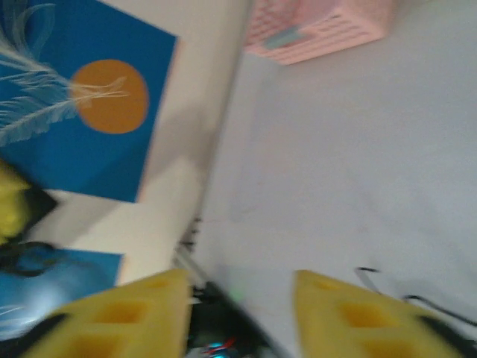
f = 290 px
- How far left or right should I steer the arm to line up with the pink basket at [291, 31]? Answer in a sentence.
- Taken left-right from the claw, the pink basket at [291, 31] is located 6.0 cm to the right.
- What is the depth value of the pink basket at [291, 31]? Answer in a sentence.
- The camera depth at the pink basket at [291, 31] is 35.0 cm.
